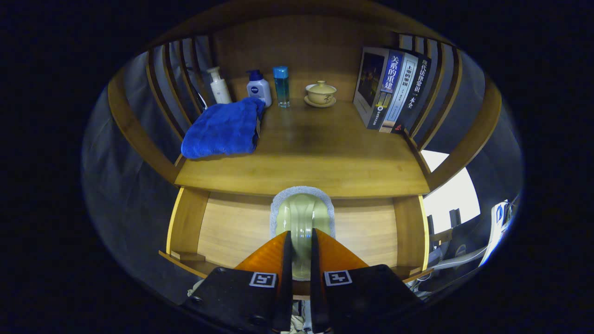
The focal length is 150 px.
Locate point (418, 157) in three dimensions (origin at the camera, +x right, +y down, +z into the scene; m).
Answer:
(0.263, -0.042, 0.264)

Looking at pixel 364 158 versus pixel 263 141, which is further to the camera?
pixel 263 141

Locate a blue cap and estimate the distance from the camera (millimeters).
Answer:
[255, 75], 300 millimeters

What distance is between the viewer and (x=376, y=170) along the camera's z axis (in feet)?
0.859

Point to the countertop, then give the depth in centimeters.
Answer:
[325,157], 28.2 centimeters

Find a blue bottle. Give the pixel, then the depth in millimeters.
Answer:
[280,86], 331 millimeters

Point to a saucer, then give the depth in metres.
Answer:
(326, 105), 0.375 metres

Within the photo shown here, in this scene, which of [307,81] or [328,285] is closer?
[328,285]

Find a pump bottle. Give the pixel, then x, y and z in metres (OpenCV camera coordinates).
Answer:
[219,86], at (-0.226, -0.276, 0.307)

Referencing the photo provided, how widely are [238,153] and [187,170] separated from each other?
13.6 centimetres

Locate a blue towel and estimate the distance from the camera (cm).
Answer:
(222, 130), 25.2 cm

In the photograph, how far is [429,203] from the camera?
1.136ft

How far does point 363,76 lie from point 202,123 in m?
0.427

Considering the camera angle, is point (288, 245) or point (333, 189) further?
point (333, 189)

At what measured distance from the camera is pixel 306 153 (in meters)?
0.289

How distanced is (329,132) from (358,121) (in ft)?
0.347

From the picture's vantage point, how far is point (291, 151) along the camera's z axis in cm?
29.4

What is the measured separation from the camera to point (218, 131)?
9.87 inches

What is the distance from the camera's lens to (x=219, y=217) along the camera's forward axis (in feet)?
1.104

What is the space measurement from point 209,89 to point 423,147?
1.899 feet

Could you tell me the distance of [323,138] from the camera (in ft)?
1.036

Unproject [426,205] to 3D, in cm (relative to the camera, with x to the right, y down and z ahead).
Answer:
(38.7, 11.5, 34.0)

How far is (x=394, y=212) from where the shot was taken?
32.8 centimetres
